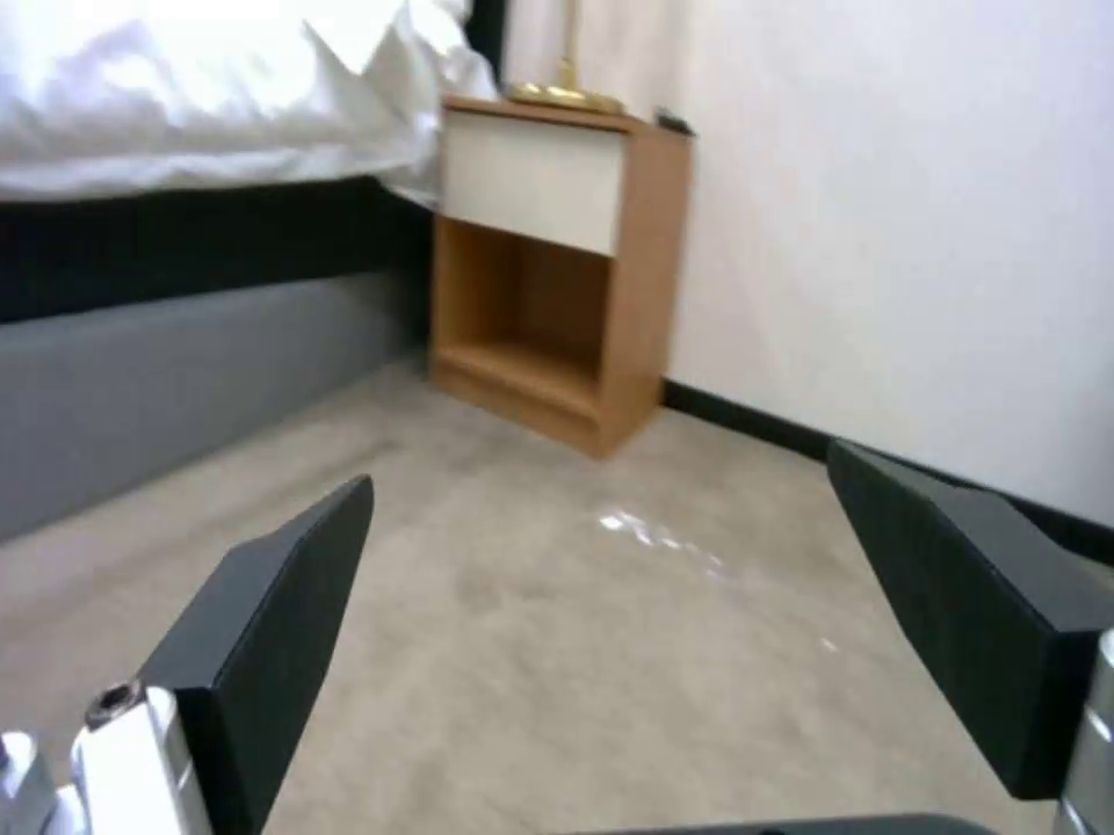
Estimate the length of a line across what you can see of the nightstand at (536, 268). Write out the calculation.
True size ≈ 48.3 cm
Edge pixels: (433, 259), (676, 282)
Apparent size = √((676 - 433)² + (282 - 259)²) = 244 px
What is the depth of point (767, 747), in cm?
55.6
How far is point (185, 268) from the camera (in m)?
0.790
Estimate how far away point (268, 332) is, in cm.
92.5
